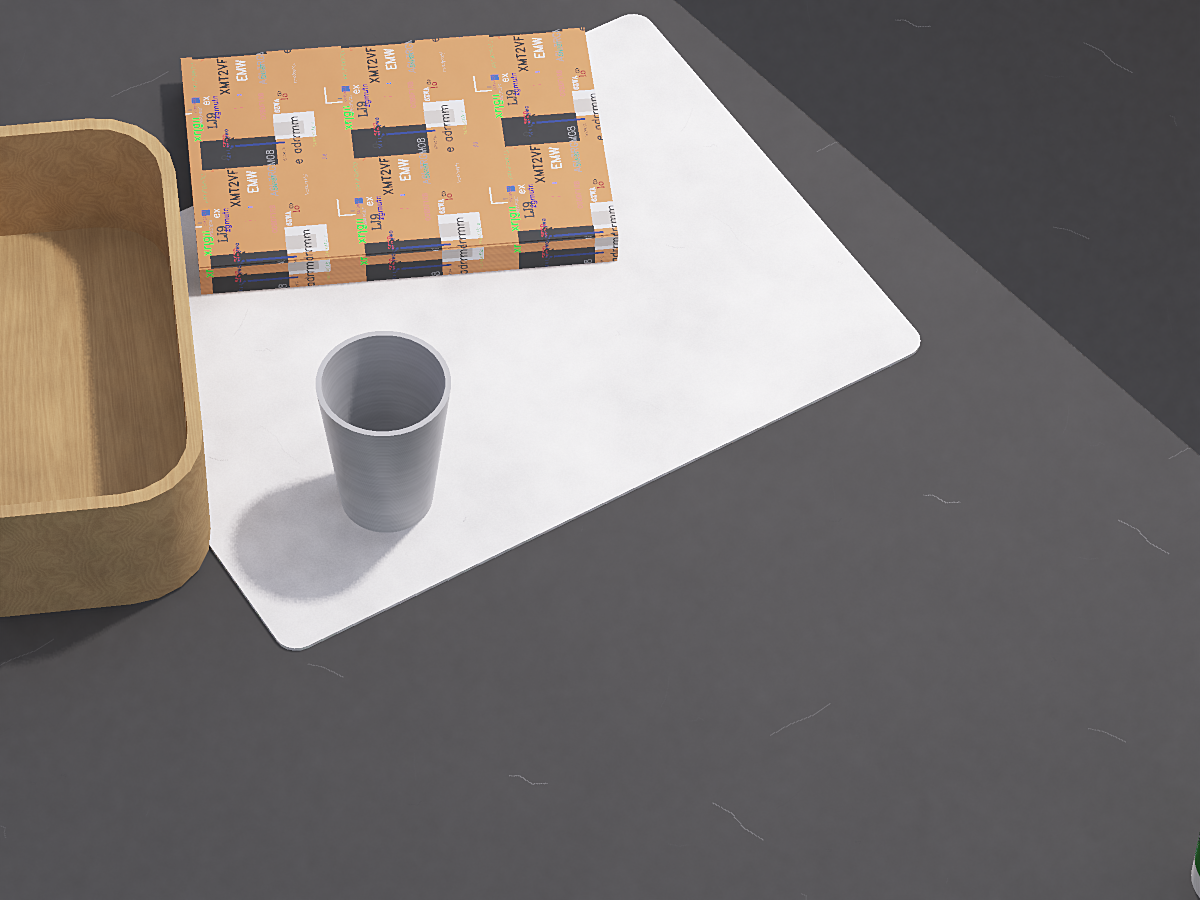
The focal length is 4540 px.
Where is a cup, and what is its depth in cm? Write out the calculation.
Position in the image: (384, 425)
Edge pixels: (360, 526), (391, 331)
Apparent size = √((391 − 360)² + (526 − 331)²) = 197 px
Physical size ≈ 10.7 cm
Distance from the camera = focal length × physical size / apparent size = 4540 × 10.7 / 197 = 246.6 cm
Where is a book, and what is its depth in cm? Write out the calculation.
Position in the image: (396, 161)
Edge pixels: (191, 176), (602, 143)
Apparent size = √((602 − 191)² + (176 − 143)²) = 412 px
Physical size ≈ 22.7 cm
Distance from the camera = focal length × physical size / apparent size = 4540 × 22.7 / 412 = 250.1 cm
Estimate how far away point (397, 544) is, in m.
2.359
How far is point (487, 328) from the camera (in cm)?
245.0
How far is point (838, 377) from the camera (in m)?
2.434
